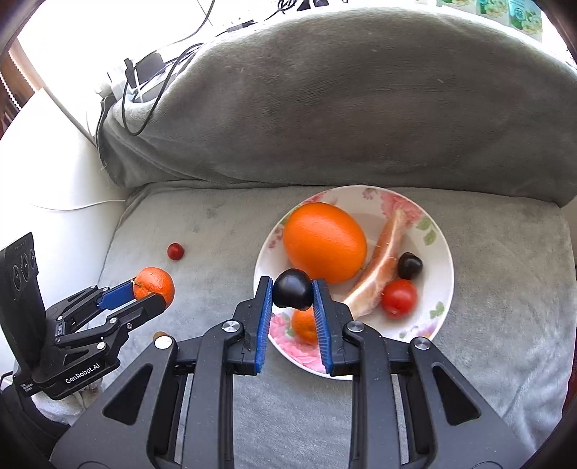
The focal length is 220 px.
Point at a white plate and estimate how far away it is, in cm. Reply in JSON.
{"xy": [369, 204], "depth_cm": 21.2}
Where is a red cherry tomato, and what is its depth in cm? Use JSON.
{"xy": [399, 295], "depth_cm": 15.3}
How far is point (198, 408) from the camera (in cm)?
4.0
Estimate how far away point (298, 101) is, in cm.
16.4
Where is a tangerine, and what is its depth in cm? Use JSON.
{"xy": [323, 240], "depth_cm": 16.9}
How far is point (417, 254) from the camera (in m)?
0.18
